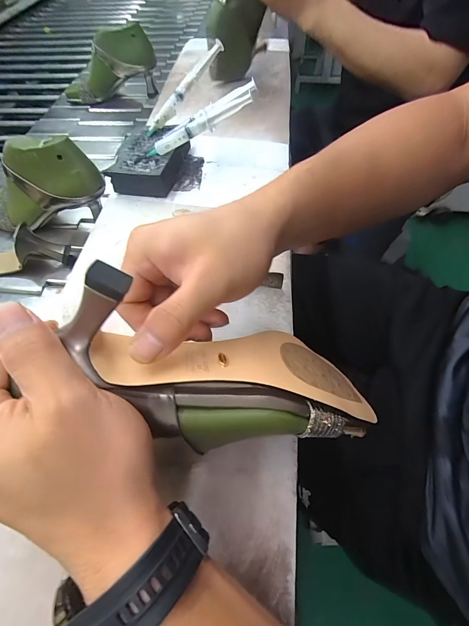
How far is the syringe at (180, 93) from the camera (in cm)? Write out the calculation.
Opposite edges: (222, 43), (147, 135)
Actual span ≈ 17.0 cm
Span in pixels = sqrt((222 - 147)^2 + (135 - 43)^2) = 119 px
Focal length ≈ 310 px
Distance from the camera = focal length * actual span / span in pixels = 310 * 17.0 / 119 = 44.3 cm
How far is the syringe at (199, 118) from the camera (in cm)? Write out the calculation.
Opposite edges: (148, 156), (256, 86)
Actual span ≈ 16.6 cm
Span in pixels = sqrt((256 - 148)^2 + (156 - 86)^2) = 129 px
Distance from the camera = focal length * actual span / span in pixels = 310 * 16.6 / 129 = 39.9 cm
